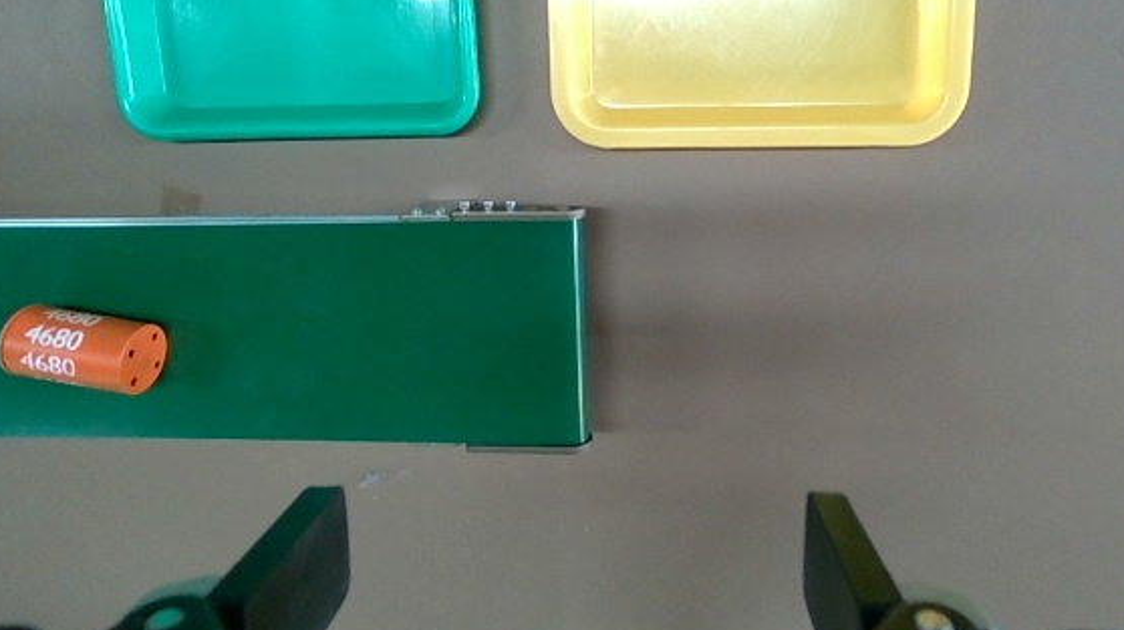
Question: Tell me how wide the orange cylinder is.
1. 4.5 cm
2. 3.2 cm
3. 2.3 cm
Answer: 1

Question: Report the depth value at the orange cylinder.
1. 48.7 cm
2. 436.8 cm
3. 210.3 cm
4. 101.3 cm
Answer: 1

